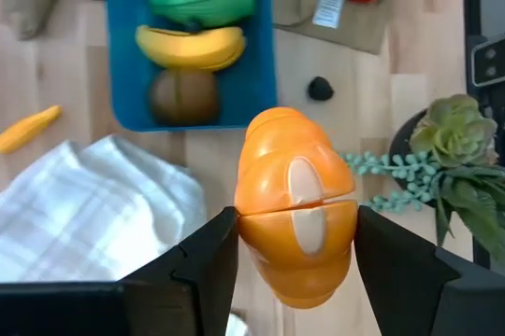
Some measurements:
Q1. Swinging the camera to the left, is the yellow banana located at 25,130 lost from view later or earlier than the middle of the current shot?
A1. Later

Q2. Suppose the lens faces north horizontally: is the tan cloth located at 358,34 more to the east or west of the image centre?
A2. East

